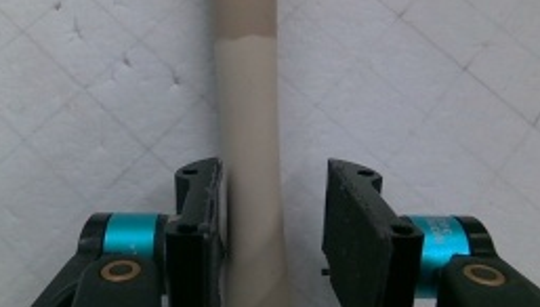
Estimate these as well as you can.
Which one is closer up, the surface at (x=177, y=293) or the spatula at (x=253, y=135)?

The surface at (x=177, y=293), by the look of it.

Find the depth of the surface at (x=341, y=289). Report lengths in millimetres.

89 millimetres from the camera.

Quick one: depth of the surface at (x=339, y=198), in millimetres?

About 90 millimetres.

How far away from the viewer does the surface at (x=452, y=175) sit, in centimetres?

The depth is 12.5 centimetres.

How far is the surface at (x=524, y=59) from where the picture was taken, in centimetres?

14.0 centimetres from the camera.

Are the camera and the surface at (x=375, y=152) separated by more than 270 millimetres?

no

